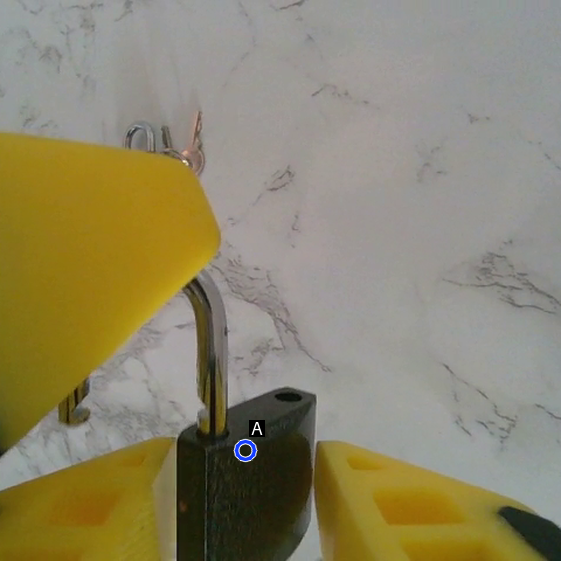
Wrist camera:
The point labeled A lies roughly 14 mm from the fingertips.
